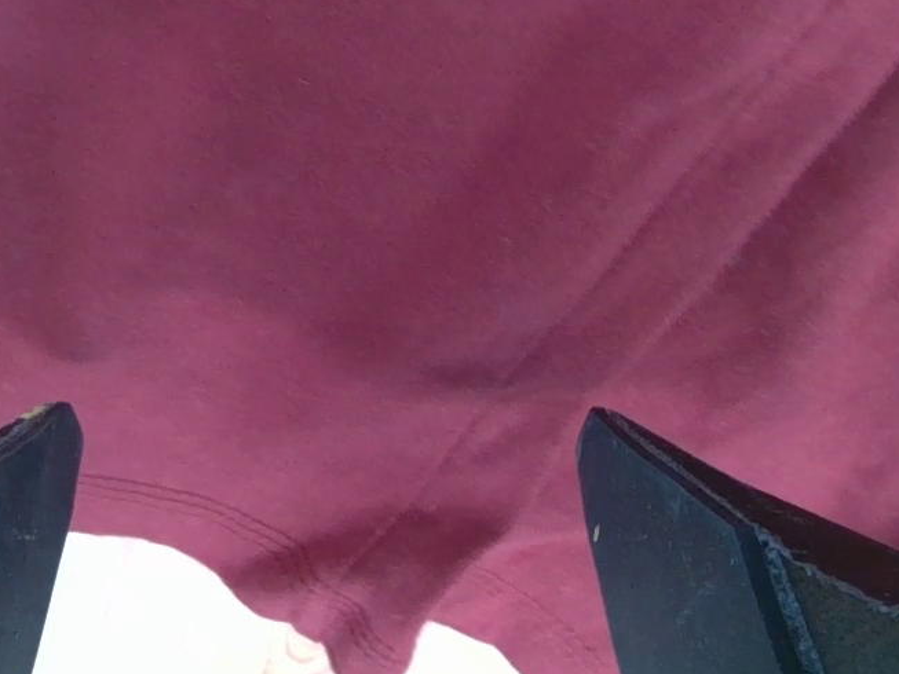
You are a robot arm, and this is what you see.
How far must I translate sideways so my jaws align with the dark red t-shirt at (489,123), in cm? right by 2.4 cm
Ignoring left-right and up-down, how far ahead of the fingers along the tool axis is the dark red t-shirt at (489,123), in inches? 1.1 in
